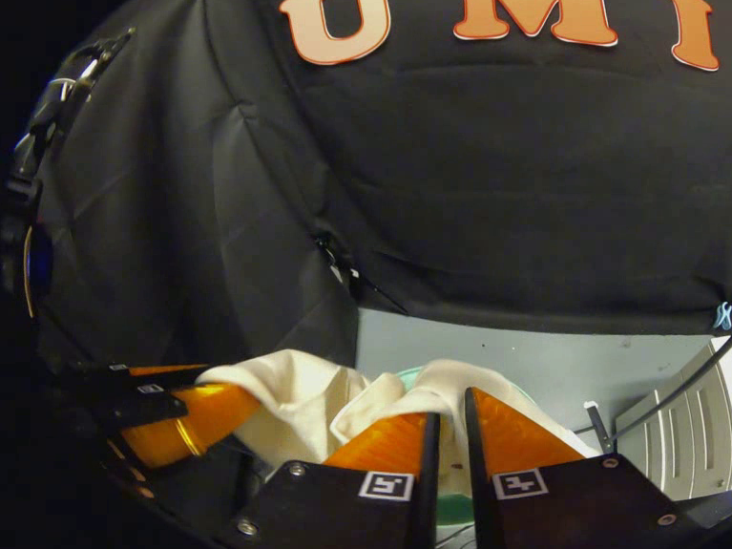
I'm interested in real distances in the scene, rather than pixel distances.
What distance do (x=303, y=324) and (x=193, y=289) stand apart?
17.41 inches

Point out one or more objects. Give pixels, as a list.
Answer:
- hamper (407, 372)
- garment (290, 390)

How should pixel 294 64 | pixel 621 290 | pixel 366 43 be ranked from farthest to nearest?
pixel 621 290, pixel 294 64, pixel 366 43

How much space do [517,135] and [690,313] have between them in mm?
1157

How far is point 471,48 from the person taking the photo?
0.467 meters

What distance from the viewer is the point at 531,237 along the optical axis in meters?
0.782

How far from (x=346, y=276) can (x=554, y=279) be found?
2.623ft

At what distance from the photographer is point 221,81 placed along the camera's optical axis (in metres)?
0.704

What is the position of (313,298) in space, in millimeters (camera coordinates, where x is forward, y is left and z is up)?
(1129, 200, -102)

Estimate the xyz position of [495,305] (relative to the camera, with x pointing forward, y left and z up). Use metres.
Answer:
(1.062, -0.483, -0.137)

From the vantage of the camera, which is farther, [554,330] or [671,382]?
[554,330]

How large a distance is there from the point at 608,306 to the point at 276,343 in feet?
4.030

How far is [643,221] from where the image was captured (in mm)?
585

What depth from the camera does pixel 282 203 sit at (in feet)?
3.253

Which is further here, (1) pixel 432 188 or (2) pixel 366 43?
(1) pixel 432 188

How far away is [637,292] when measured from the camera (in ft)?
2.509

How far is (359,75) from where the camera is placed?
63.7cm

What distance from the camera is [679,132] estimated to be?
35.5cm
